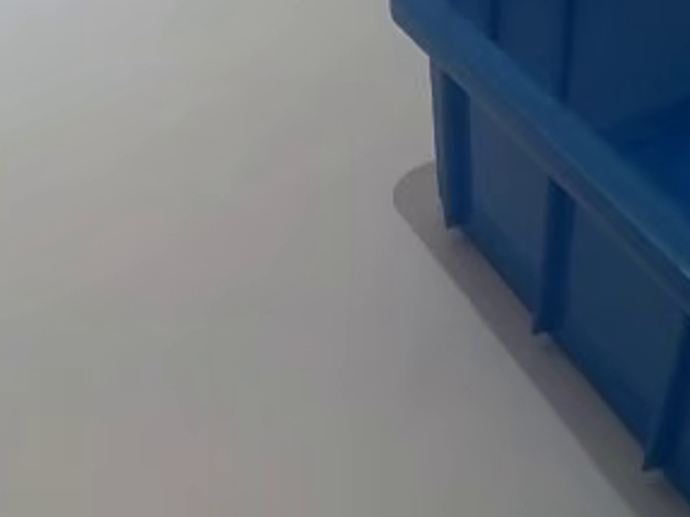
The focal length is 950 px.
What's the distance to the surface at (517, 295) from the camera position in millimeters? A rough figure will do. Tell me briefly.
The depth of the surface at (517, 295) is 256 millimetres.
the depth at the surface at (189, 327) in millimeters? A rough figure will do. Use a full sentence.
As far as I can tell, the surface at (189, 327) is 251 millimetres from the camera.
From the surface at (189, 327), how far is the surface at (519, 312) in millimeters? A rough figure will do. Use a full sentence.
The direct distance between the surface at (189, 327) and the surface at (519, 312) works out to 88 millimetres.
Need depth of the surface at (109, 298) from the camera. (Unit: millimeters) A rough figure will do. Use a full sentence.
The estimated depth of the surface at (109, 298) from the camera is 257 millimetres.
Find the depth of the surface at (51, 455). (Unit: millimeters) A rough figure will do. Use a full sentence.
The surface at (51, 455) has a depth from the camera of 227 millimetres.
